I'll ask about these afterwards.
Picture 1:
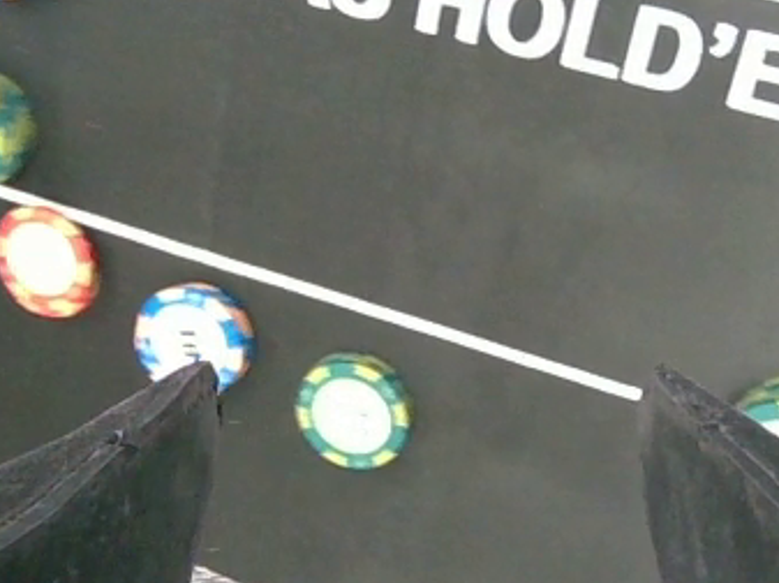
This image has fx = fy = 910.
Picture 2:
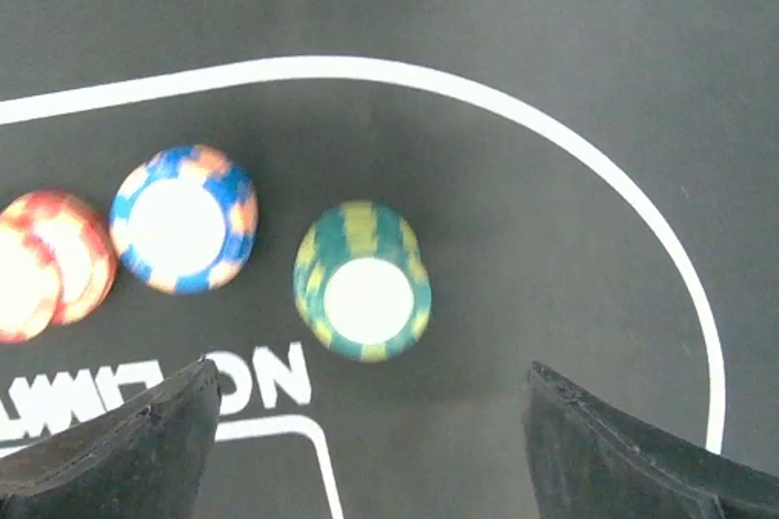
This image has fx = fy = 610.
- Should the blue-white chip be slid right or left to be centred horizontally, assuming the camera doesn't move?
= right
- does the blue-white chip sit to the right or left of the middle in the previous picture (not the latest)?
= left
